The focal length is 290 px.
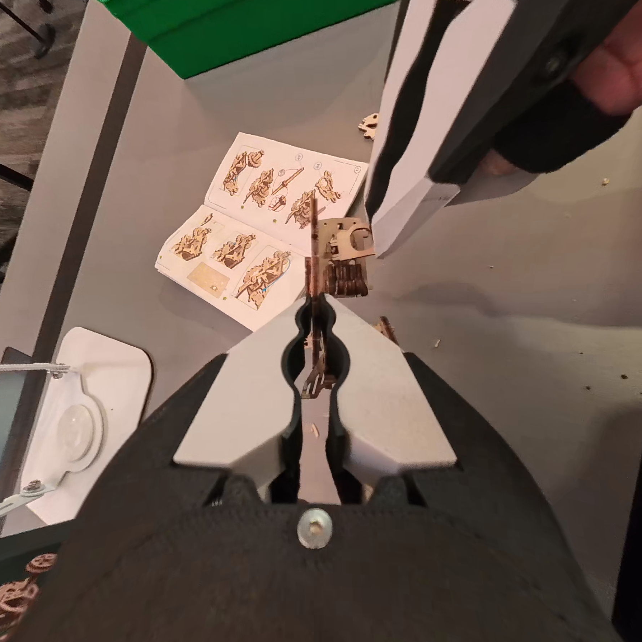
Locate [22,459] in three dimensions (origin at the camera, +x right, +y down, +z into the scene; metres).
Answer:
(-0.389, 0.182, 0.367)

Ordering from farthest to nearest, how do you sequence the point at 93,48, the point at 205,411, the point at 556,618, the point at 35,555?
the point at 93,48, the point at 35,555, the point at 205,411, the point at 556,618

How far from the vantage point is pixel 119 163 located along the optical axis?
0.39m

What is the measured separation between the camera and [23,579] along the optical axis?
0.20 metres

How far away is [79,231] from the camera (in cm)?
39.9

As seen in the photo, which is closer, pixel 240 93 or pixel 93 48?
pixel 240 93

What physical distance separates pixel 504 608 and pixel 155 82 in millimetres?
554

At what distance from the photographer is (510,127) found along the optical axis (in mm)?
88

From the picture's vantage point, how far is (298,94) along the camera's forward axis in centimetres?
29.8

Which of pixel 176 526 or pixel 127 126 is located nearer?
pixel 176 526

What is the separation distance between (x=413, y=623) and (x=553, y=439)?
198mm

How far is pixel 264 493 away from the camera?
0.247 ft

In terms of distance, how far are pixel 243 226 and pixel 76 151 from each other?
1.158 ft

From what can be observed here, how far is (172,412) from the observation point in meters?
0.07

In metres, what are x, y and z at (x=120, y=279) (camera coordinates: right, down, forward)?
(-0.246, -0.050, 0.352)

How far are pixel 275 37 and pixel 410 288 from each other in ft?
1.01

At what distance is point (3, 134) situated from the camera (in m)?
2.07

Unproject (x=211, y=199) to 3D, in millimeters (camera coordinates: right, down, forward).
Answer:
(-118, -131, 313)

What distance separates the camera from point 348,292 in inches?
6.07

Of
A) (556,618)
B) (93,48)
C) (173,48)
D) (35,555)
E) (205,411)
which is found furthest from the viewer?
(93,48)

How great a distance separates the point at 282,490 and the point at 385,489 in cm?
21.0

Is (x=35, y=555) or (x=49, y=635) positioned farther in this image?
(x=35, y=555)

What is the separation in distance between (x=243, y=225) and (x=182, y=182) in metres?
0.11
